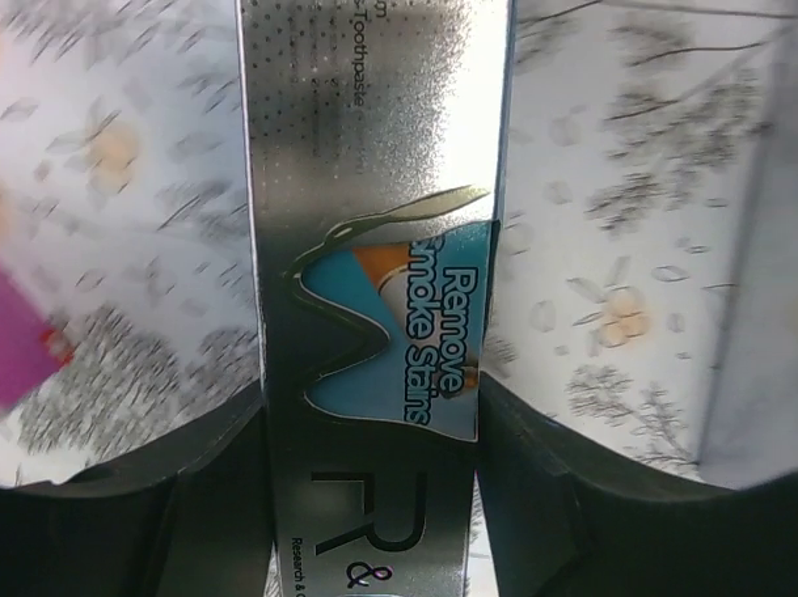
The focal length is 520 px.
For alignment with the pink toothpaste, what lateral step should the arm take?
a: right 3.7 inches
b: left 3.7 inches

b: left 3.7 inches

So how far away from us is the pink toothpaste in this picture?
a: 2.4 inches
b: 1.1 inches
c: 5.2 inches
d: 11.4 inches

c: 5.2 inches

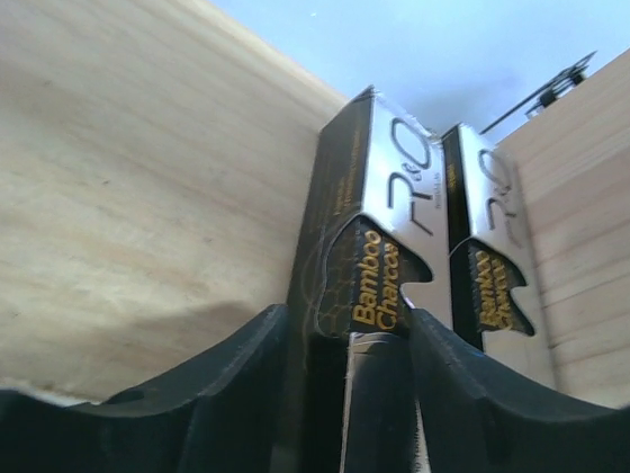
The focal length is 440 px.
For alignment with the black-and-gold toothpaste box at (371, 257), what lateral step should the arm take in inches?

Right 0.3 inches

So how far away from us is the black-and-gold toothpaste box at (371, 257) in this picture?
a: 12.8 inches
b: 6.0 inches

b: 6.0 inches

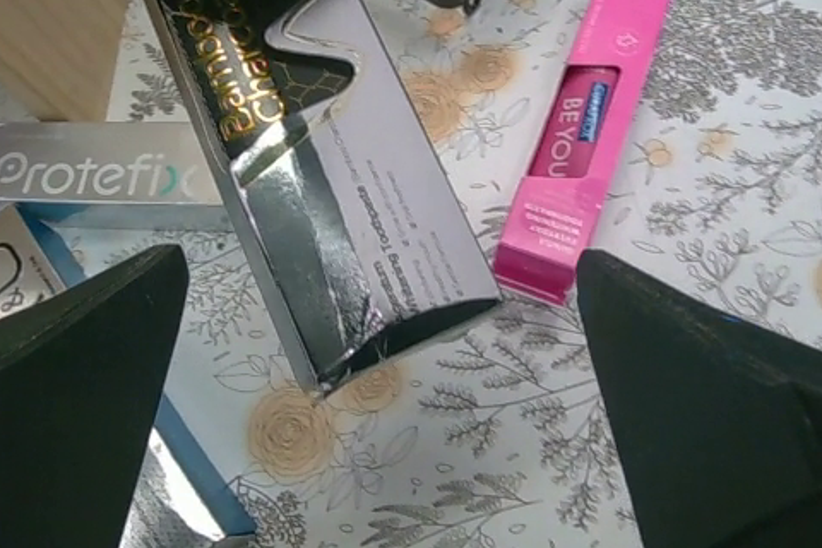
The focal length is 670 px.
For alignment with the pink box at (572, 168), what lateral step should the arm take?
a: left 3.4 inches
b: right 3.4 inches

b: right 3.4 inches

So how far away from us is the pink box at (572, 168) in this picture?
a: 22.1 inches
b: 6.5 inches
c: 40.9 inches
d: 11.9 inches

d: 11.9 inches

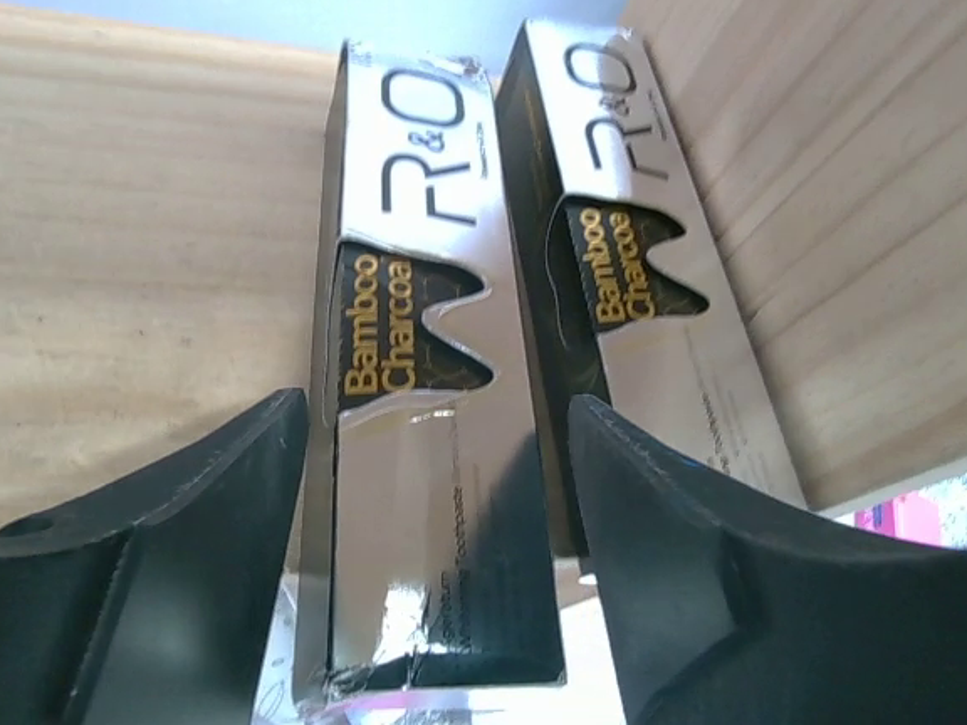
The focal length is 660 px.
So how far away from us is the black-and-gold toothpaste box at (427, 598) in this picture?
a: 4.9 inches
b: 9.4 inches

a: 4.9 inches

